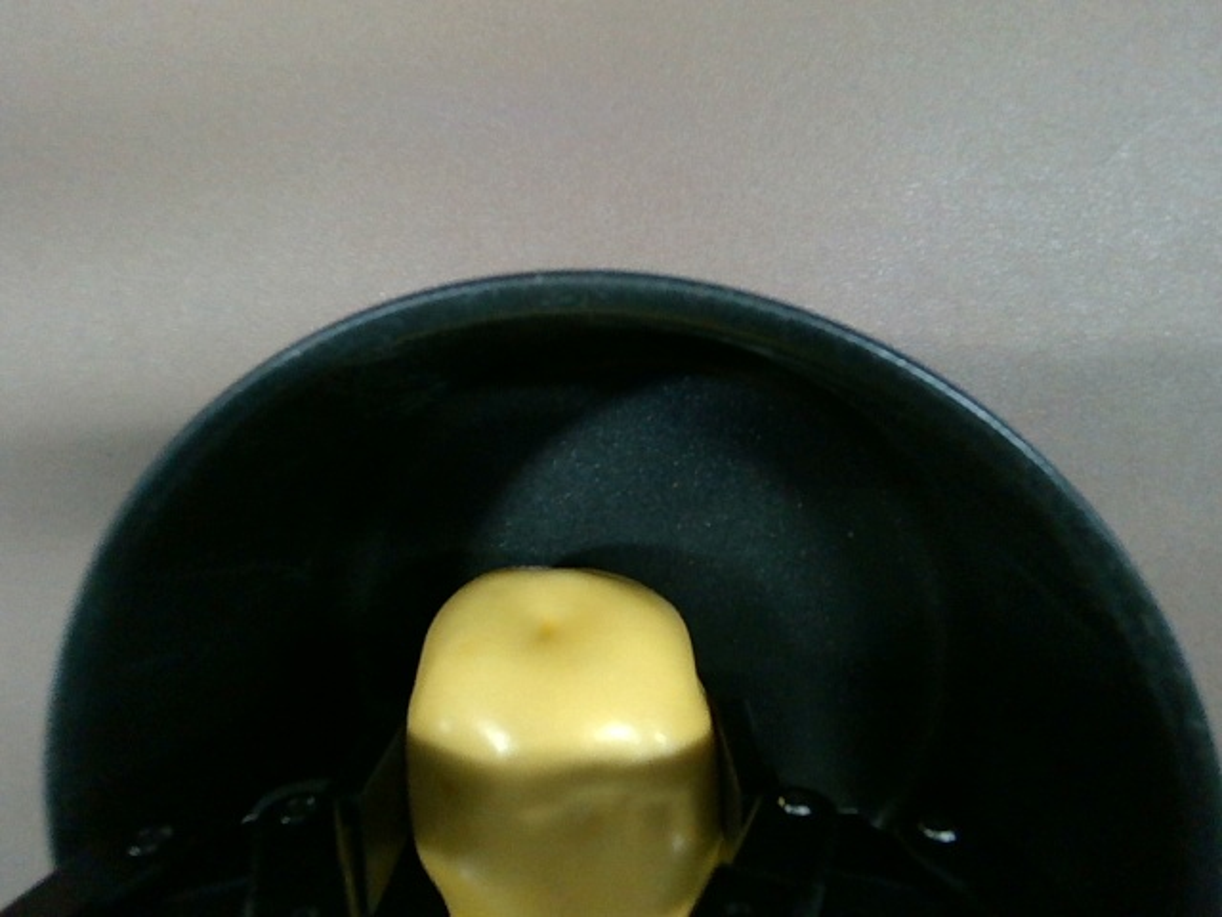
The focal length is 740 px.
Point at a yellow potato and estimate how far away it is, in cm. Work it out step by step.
Pixel: (560, 734)
Edge pixels: (407, 742), (715, 742)
Size in the image = 715 − 407 = 308 px
True size ≈ 5.9 cm
Depth = focal length × true size / size in the image = 740 × 5.9 / 308 = 14.2 cm
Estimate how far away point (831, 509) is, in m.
0.17
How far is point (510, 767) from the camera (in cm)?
13.3
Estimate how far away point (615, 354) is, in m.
0.17
